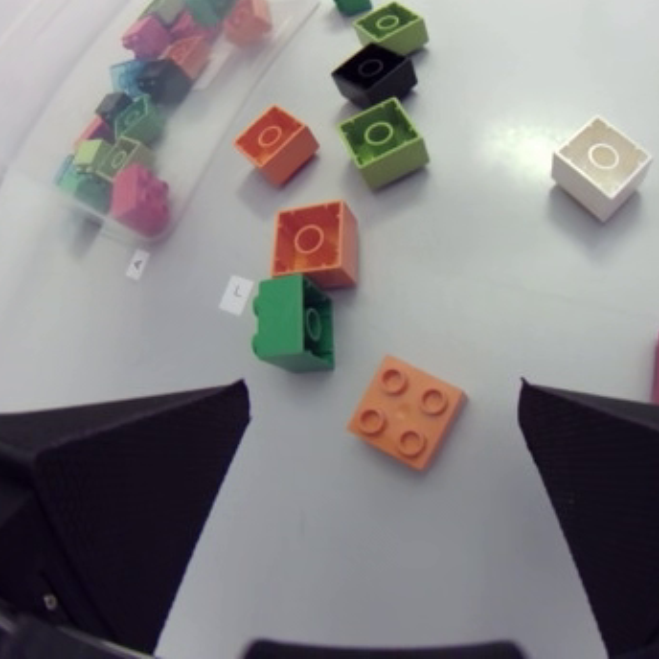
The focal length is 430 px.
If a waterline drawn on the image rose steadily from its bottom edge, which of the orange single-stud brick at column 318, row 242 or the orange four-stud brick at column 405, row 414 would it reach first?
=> the orange four-stud brick
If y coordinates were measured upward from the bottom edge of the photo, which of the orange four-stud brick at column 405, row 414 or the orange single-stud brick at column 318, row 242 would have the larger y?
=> the orange single-stud brick
